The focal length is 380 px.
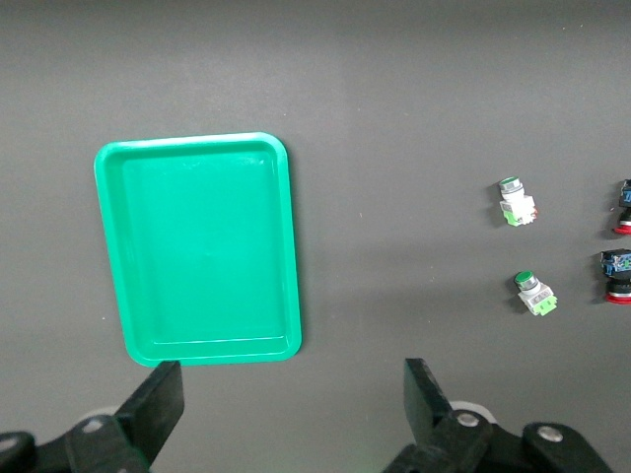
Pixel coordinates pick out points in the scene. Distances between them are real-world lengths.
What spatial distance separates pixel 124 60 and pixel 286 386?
531 millimetres

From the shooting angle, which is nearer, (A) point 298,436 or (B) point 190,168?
(B) point 190,168

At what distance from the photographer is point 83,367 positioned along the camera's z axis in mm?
606

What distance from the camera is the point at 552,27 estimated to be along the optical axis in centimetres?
49.9

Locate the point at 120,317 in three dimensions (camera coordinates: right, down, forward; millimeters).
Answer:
(-291, 114, 560)

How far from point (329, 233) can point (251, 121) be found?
190 mm

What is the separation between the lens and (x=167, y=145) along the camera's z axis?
0.519 metres

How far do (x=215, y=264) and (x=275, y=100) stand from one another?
25.2 cm

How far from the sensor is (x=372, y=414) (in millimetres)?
618

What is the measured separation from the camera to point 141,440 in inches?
4.63

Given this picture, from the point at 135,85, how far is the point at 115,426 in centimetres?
52.8

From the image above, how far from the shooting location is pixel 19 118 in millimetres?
529

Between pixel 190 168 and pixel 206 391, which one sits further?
pixel 206 391

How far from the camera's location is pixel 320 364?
601 millimetres

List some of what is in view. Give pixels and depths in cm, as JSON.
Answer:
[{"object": "tray", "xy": [197, 245], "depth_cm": 56.4}]

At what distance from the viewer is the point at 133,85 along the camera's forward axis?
51.9 centimetres

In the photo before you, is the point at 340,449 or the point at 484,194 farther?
the point at 340,449

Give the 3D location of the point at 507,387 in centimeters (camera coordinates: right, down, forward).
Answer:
(30.2, 23.6, 60.7)
